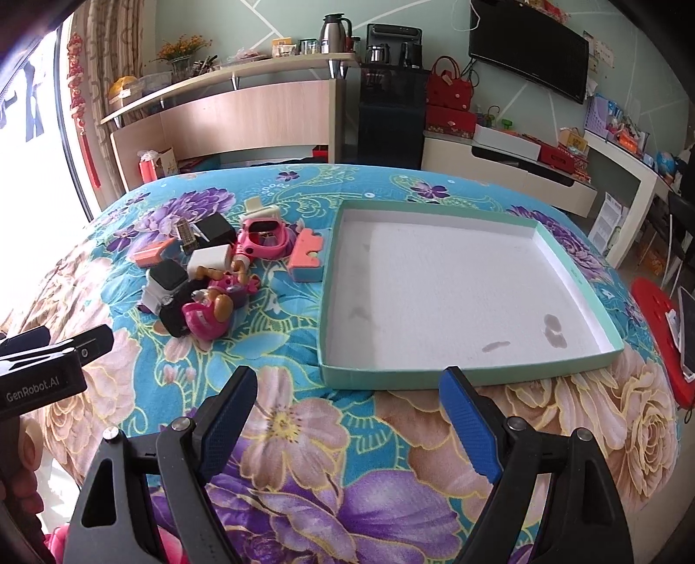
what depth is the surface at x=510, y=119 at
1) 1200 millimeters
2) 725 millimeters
1) 1200 millimeters
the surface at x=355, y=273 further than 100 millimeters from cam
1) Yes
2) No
1) Yes
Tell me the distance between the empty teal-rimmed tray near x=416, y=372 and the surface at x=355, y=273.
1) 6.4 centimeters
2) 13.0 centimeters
2) 13.0 centimeters
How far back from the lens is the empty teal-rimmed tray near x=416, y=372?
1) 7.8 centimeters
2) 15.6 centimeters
2) 15.6 centimeters
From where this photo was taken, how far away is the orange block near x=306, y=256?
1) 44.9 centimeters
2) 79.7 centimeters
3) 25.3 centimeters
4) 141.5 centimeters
3) 25.3 centimeters
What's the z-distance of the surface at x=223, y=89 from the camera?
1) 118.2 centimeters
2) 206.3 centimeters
1) 118.2 centimeters
